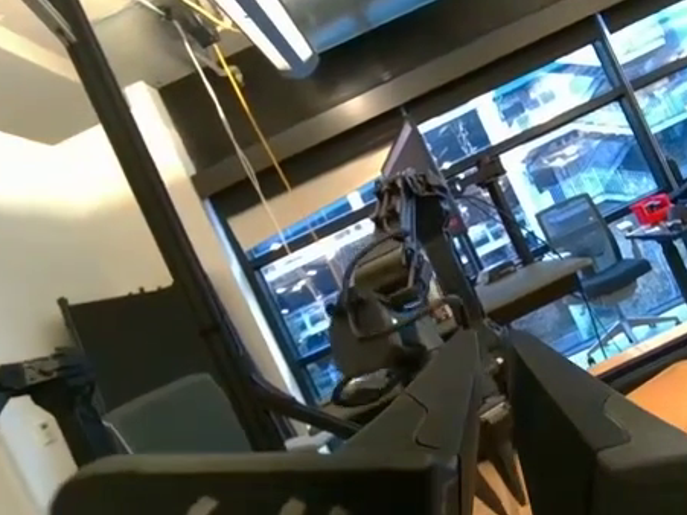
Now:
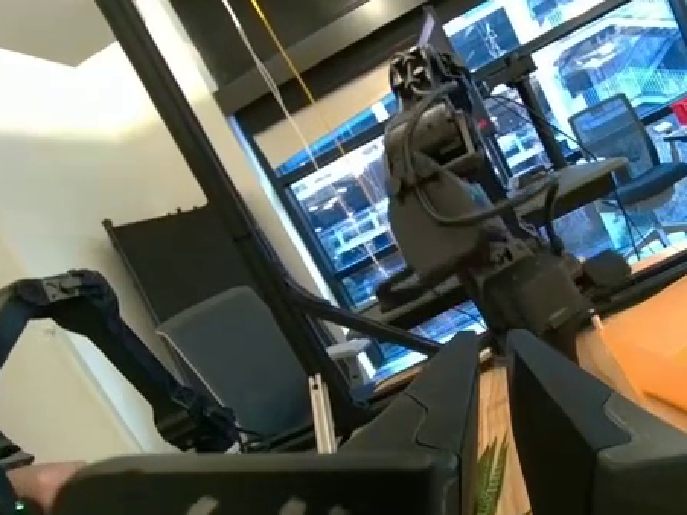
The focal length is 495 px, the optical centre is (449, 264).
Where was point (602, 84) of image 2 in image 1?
[567, 181]
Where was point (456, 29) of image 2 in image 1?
[431, 127]
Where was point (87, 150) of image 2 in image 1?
[54, 226]
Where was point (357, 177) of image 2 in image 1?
[328, 260]
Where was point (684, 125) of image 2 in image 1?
[644, 225]
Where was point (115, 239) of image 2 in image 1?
[69, 319]
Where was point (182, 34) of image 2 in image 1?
[166, 120]
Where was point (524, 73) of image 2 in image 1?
[494, 176]
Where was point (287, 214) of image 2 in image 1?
[254, 296]
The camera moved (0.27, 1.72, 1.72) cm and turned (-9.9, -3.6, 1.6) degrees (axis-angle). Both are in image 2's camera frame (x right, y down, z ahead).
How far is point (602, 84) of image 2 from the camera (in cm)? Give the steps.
In image 1: (567, 181)
Lens distortion: small
Corrected for the turn = (567, 181) rotated by (9.9, 3.6, -1.6) degrees = (603, 83)
Parallax in x = 603 - 602 = 1 px, too small to triangulate
Depth by eye ~ 348.7 cm
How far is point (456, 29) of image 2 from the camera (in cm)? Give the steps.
In image 1: (431, 127)
Lens distortion: small
Corrected for the turn = (431, 127) rotated by (9.9, 3.6, -1.6) degrees = (457, 30)
Parallax in x = 457 - 456 = 1 px, too small to triangulate
Depth by eye ~ 345.2 cm
